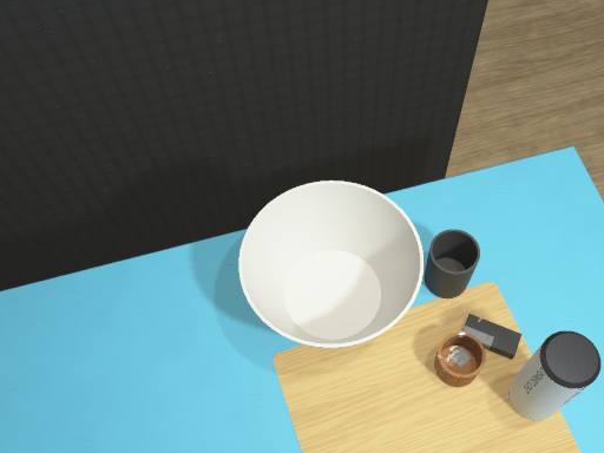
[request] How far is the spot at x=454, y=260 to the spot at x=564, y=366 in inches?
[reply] 8.5 inches
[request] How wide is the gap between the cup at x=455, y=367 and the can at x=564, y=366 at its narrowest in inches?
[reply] 1.4 inches
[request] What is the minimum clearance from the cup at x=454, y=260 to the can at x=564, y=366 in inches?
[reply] 4.2 inches
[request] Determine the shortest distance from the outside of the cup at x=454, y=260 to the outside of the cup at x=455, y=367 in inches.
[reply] 2.1 inches
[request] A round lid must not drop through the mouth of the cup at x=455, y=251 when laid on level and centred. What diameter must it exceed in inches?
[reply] 1.9 inches
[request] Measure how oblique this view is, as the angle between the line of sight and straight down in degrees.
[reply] 29°
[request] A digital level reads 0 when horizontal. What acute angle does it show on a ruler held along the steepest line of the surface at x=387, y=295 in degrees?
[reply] 65°
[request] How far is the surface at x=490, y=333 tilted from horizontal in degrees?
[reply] 0°
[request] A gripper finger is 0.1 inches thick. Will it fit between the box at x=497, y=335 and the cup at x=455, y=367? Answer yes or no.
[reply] Yes
